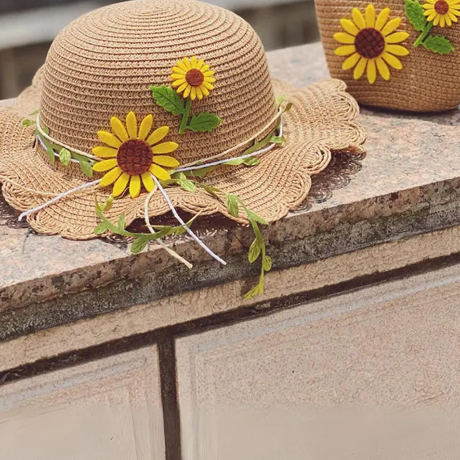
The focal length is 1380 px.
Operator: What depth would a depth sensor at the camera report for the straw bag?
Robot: around 1.076 meters
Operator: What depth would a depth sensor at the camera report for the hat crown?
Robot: around 0.957 meters
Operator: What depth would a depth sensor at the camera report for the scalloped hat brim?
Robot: around 0.962 meters
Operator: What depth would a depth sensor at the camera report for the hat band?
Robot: around 0.976 meters
